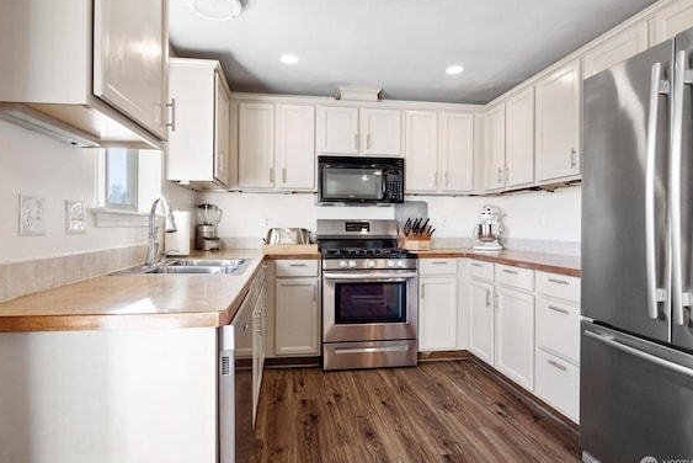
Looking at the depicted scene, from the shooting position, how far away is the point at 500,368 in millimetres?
2677

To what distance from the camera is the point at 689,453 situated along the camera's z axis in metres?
1.29

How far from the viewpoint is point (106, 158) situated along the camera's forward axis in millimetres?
1610

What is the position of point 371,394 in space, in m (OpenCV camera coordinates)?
(0.16, 1.08, 2.48)

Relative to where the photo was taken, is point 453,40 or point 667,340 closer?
point 667,340

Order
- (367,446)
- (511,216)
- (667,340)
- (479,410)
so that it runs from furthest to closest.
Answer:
(511,216) > (479,410) > (367,446) > (667,340)

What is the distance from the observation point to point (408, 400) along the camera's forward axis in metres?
2.39

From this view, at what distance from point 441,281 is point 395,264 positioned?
0.44 meters

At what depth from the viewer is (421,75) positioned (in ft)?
9.56

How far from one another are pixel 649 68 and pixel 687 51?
0.43ft

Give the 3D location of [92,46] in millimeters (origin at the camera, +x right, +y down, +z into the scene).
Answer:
(-614, -448, 868)

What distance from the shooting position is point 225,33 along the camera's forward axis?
225 cm

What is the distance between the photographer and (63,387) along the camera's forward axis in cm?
90

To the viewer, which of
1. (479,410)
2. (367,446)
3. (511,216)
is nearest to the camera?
(367,446)

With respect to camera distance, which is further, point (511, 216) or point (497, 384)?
point (511, 216)

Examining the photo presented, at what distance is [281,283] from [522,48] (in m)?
2.39

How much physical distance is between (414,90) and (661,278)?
2.43m

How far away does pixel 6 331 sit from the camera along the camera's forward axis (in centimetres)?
87

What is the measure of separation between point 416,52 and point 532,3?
0.75 meters

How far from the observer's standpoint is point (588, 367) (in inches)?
69.2

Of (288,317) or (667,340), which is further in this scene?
(288,317)

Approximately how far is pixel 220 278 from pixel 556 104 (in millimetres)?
2414

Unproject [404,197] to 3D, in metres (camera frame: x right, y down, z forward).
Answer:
(0.54, -0.32, 3.44)
